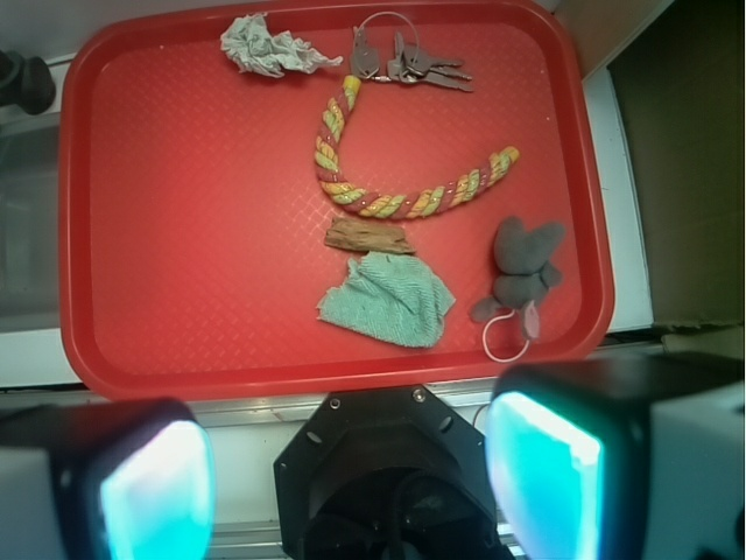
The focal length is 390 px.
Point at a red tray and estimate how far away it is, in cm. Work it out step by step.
Position in the image: (198, 268)
Endpoints: (61, 212), (597, 176)
Apparent size = sqrt((597 - 61)**2 + (212 - 176)**2) = 537 px
Real size ~ 40.5 cm
Depth = focal length * real size / apparent size = 390 * 40.5 / 537 = 29.4 cm
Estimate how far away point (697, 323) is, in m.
0.264
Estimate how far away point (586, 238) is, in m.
0.286
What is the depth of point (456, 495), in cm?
18.8
